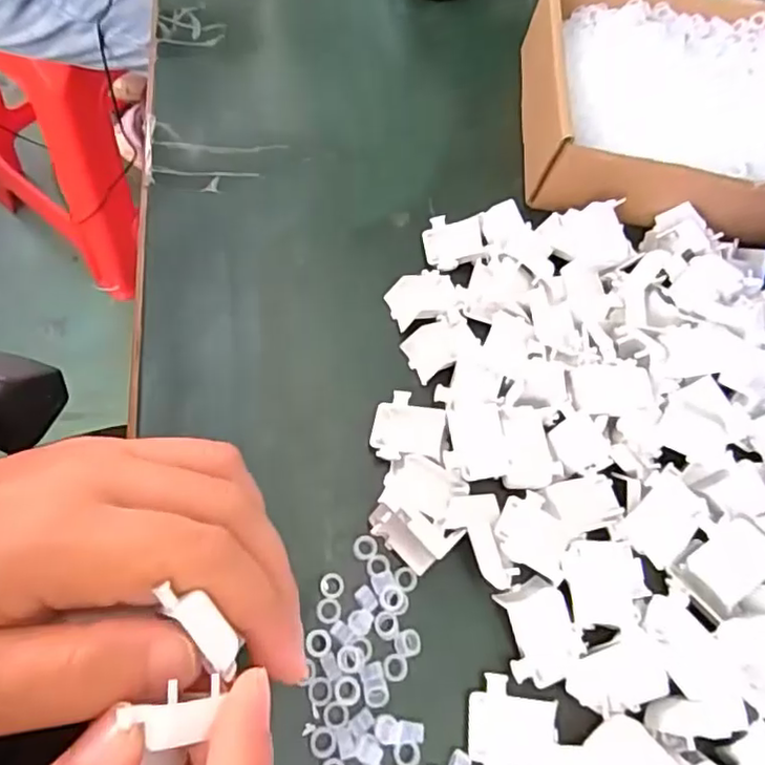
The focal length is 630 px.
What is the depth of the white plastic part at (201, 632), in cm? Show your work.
Endpoints: (164, 583), (236, 674)
Actual size ~ 3.0 cm
Size in pixels = sqrt((236 - 164)**2 + (674 - 583)**2) = 116 px
Depth = focal length * actual size / size in pixels = 630 * 3.0 / 116 = 16.3 cm
